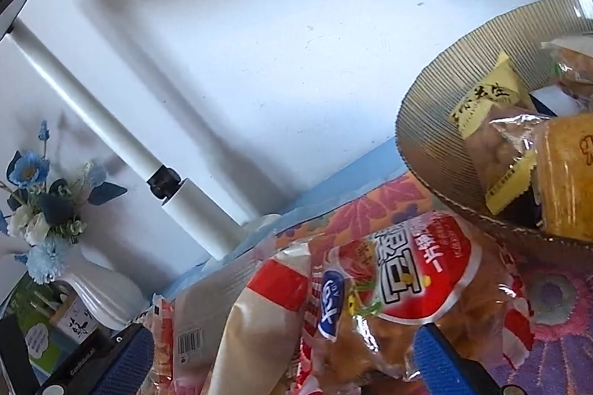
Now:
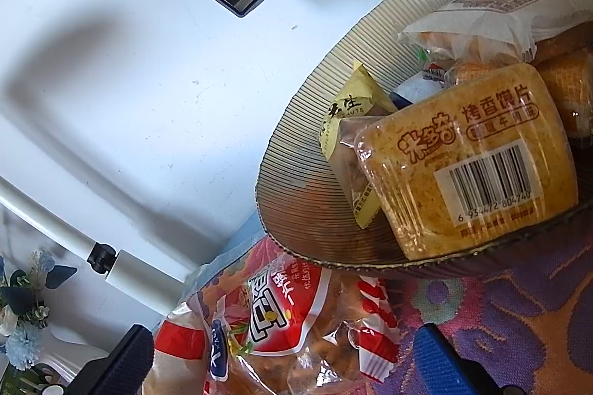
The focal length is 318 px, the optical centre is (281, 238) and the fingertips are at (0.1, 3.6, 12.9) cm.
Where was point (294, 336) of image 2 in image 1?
[433, 305]
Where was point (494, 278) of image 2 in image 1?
out of view
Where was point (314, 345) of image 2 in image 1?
[451, 319]
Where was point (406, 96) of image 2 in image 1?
[544, 102]
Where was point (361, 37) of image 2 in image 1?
[496, 33]
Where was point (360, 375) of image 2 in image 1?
[497, 358]
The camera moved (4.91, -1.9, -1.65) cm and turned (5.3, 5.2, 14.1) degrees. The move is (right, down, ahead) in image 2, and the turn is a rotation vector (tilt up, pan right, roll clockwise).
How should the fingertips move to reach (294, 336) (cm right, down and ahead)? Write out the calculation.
Match in image 1: (433, 305)
Lens distortion: too large to triangulate
Estimated depth ≈ 13.1 cm
Right of the camera ≈ 0.6 cm
Down from the camera ≈ 4.2 cm
From the fingertips = (right, down, depth) − fingertips = (0.6, 4.2, 13.1) − (0.1, 3.6, 12.9) = (0.5, 0.6, 0.2) cm
Would the fingertips close on that exact spot? yes
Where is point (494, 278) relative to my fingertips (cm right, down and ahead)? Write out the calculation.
Match in image 1: out of view, so can't triangulate
Estimated depth ≈ 11.4 cm
Right of the camera ≈ 9.2 cm
Down from the camera ≈ 1.7 cm
From the fingertips = (right, down, depth) − fingertips = (9.2, 1.7, 11.4) − (0.1, 3.6, 12.9) = (9.1, -1.9, -1.5) cm
Would the fingertips close on that exact spot? no
